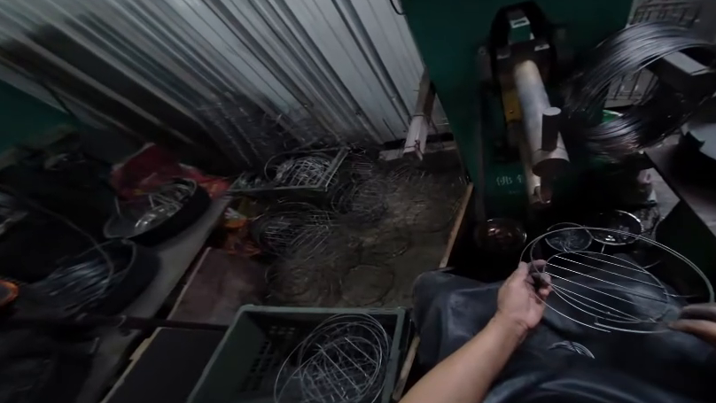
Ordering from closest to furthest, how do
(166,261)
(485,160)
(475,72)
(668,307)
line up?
(668,307) → (475,72) → (485,160) → (166,261)

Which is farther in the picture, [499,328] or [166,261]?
[166,261]

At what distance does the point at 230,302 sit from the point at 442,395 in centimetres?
125.1

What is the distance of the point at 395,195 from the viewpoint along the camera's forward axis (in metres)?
1.429

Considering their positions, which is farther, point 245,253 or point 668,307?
point 245,253

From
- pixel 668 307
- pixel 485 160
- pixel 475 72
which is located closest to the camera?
pixel 668 307

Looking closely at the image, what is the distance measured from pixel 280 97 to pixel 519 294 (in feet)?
4.969

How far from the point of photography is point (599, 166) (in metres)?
0.718

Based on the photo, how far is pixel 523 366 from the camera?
34.4cm

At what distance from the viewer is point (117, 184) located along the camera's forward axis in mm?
1639

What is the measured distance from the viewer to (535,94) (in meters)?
0.339

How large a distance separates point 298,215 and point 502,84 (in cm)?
120.3

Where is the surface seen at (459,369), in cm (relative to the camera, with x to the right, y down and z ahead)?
(11.5, 26.1, 29.7)

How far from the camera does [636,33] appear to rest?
355 mm

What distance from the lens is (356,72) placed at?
1.269 meters

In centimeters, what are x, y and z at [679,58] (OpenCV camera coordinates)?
(40.6, -25.1, 26.9)

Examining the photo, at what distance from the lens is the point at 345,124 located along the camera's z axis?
60.67 inches

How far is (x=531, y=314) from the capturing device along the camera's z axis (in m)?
0.323

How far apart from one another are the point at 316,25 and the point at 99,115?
1468 millimetres

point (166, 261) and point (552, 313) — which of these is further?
point (166, 261)

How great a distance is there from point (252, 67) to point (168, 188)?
847 mm

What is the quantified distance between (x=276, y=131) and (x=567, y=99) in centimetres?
133.7

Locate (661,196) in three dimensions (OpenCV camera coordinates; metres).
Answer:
(1.241, -0.036, 0.857)
